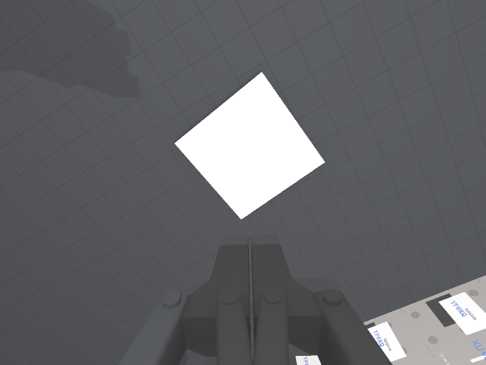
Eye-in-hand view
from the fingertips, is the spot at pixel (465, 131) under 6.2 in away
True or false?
false
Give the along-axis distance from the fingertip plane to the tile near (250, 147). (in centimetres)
approximately 14.9 cm
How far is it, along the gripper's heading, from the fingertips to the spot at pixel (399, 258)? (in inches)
approximately 6.0 in
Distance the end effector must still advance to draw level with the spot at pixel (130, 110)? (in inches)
approximately 6.0 in
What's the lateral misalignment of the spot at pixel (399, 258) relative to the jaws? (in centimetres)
15.7 cm to the right
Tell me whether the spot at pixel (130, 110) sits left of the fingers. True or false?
true
